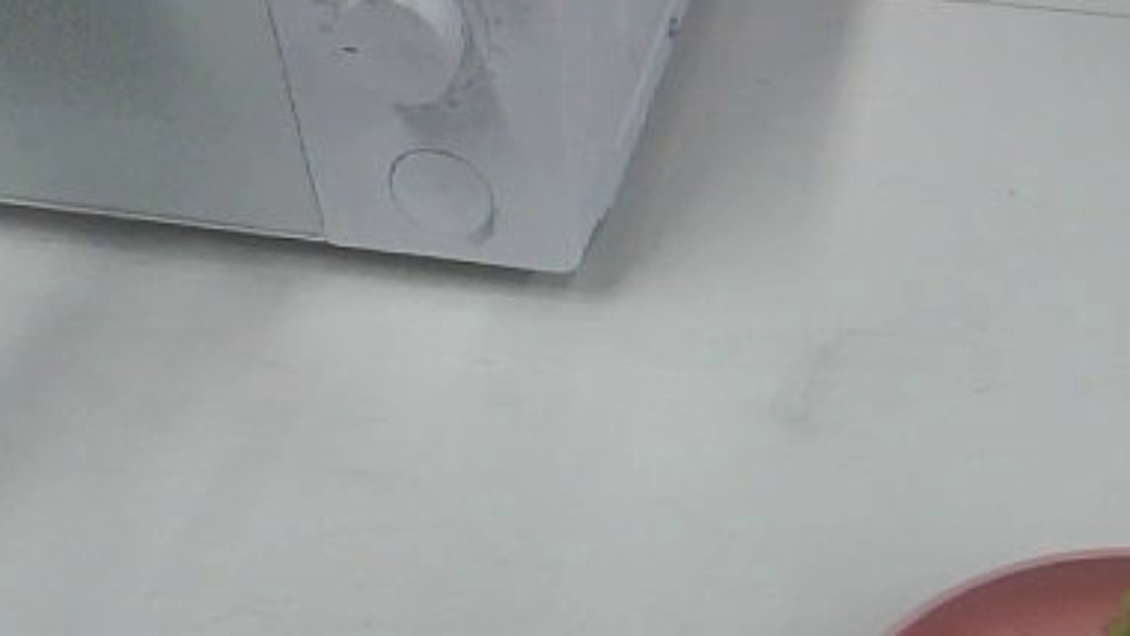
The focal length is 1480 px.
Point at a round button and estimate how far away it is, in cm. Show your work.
Position in the image: (441, 191)
Endpoints: (389, 185), (492, 200)
Size in the image = √((492 − 389)² + (200 − 185)²) = 104 px
Real size ≈ 3.6 cm
Depth = focal length × real size ÷ size in the image = 1480 × 3.6 ÷ 104 = 51.2 cm
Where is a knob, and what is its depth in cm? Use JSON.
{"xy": [402, 22], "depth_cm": 44.5}
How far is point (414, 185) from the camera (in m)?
0.510
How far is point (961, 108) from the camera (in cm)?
63.8
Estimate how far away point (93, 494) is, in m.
0.475
